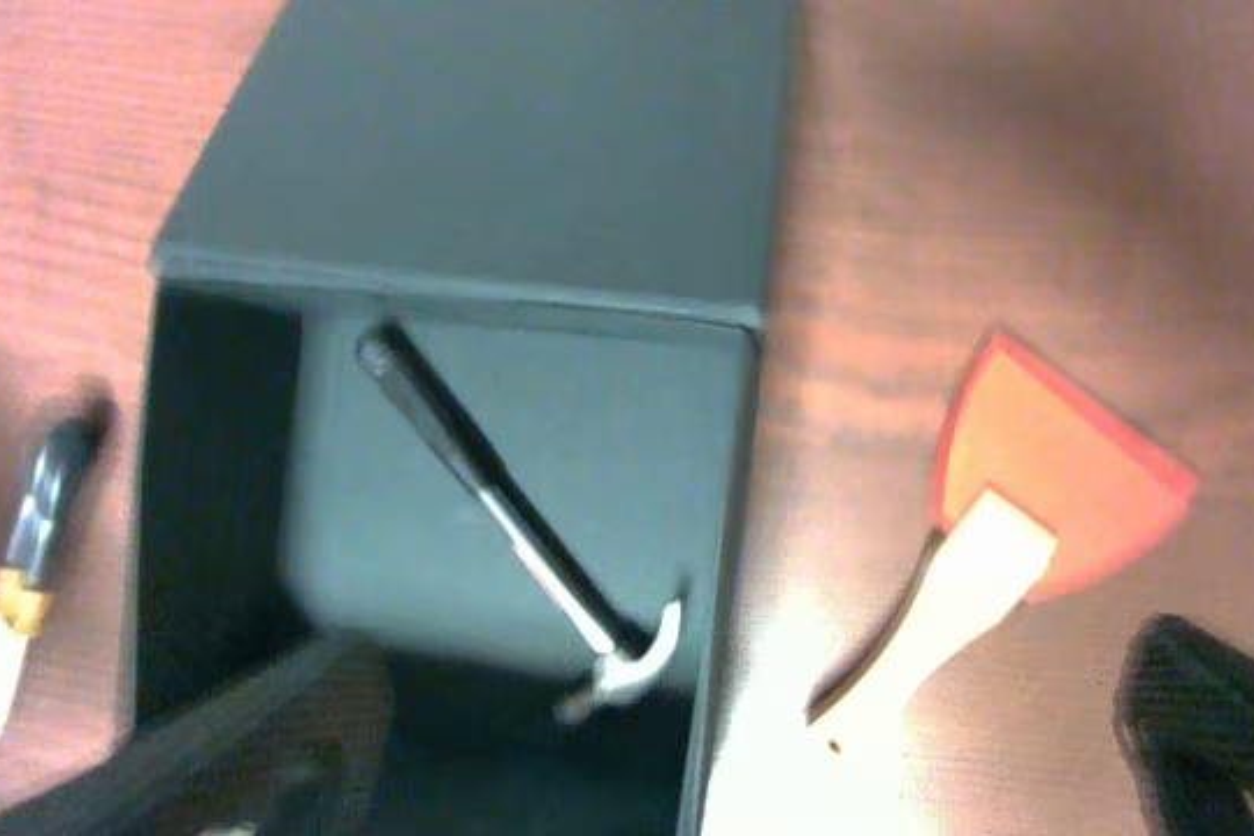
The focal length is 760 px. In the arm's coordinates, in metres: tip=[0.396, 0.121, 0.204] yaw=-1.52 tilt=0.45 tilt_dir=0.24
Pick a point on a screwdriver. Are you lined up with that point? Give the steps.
Screwdriver: at (19, 602)
Spot straight below the gripper: (756, 505)
Gap right in the image ≈ -0.314 m
Gap up in the image ≈ -0.045 m
Image right, in the arm's axes = (cos(yaw), sin(yaw)) = (cos(-1.52), sin(-1.52)) = (0.051, -0.999)
Image up, in the arm's axes = (-sin(yaw), cos(yaw)) = (0.999, 0.051)
Move = gap right · image right + gap up · image up = -0.314 · (0.051, -0.999) + (-0.045) · (0.999, 0.051) = (-0.061, 0.311) m
Target = tip + move = (0.396, 0.121) + (-0.061, 0.311) = (0.335, 0.432) m
Length of the move = √((-0.061)² + 0.311²) = 0.317 m
Lined up (within 0.02 m)? 0.317 ≥ 0.02, so no
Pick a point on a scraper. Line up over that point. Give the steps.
Scraper: at (1062, 488)
Spot straight below the gripper: (756, 505)
Gap right in the image ≈ 0.122 m
Gap up in the image ≈ 0.008 m
Image right, in the arm's axes = (cos(yaw), sin(yaw)) = (cos(-1.52), sin(-1.52)) = (0.051, -0.999)
Image up, in the arm's axes = (-sin(yaw), cos(yaw)) = (0.999, 0.051)
Move = gap right · image right + gap up · image up = 0.122 · (0.051, -0.999) + 0.008 · (0.999, 0.051) = (0.014, -0.121) m
Target = tip + move = (0.396, 0.121) + (0.014, -0.121) = (0.410, 0.000) m
Length of the move = √(0.014² + (-0.121)²) = 0.122 m
Lined up already (within 0.02 m)? 0.122 ≥ 0.02, so no
